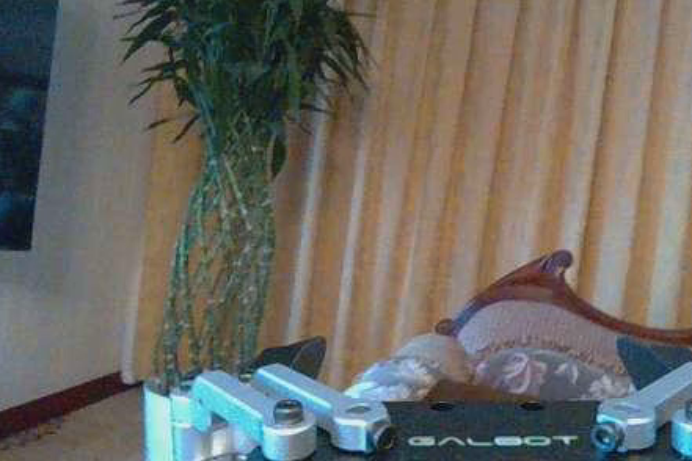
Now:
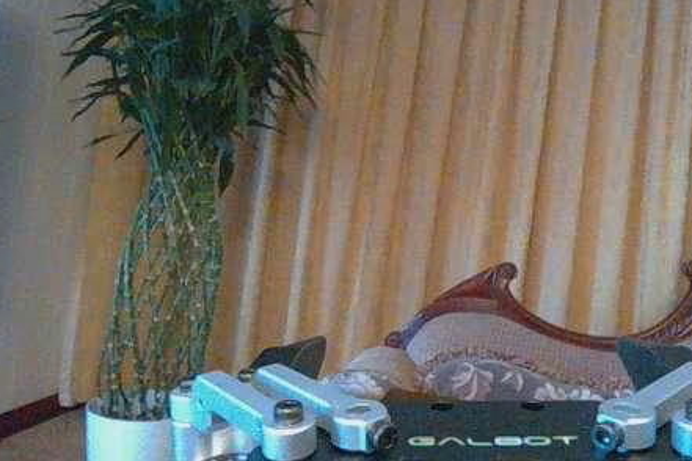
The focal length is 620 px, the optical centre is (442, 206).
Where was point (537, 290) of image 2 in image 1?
[593, 280]
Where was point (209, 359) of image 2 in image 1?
[262, 342]
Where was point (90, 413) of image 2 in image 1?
[148, 391]
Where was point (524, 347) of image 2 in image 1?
[579, 338]
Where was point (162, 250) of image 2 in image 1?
[216, 233]
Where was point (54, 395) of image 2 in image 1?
[116, 373]
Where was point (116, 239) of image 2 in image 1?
[175, 222]
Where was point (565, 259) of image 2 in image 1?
[623, 248]
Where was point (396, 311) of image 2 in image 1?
[448, 298]
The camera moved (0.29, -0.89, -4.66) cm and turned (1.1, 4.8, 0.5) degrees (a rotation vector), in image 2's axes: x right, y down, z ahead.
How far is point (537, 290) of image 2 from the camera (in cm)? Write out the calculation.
Same point in image 1: (593, 280)
Lens distortion: small
Corrected for the turn = (593, 280) rotated by (-1.1, -4.8, -0.5) degrees = (540, 290)
Shift in x = 540 - 537 = 3 px, too small to triangulate
Estimated depth ~ 240.3 cm
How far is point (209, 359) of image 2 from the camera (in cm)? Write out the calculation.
Same point in image 1: (262, 342)
Lens distortion: small
Corrected for the turn = (262, 342) rotated by (-1.1, -4.8, -0.5) degrees = (204, 360)
Shift in x = 204 - 209 = -5 px, too small to triangulate
Estimated depth ~ 251.1 cm
